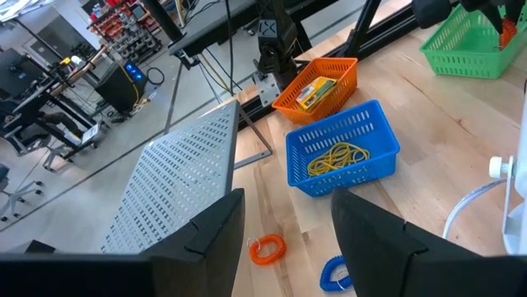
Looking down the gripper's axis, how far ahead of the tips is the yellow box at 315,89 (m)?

About 0.429 m.

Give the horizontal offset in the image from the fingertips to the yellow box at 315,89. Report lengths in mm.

85 mm right.

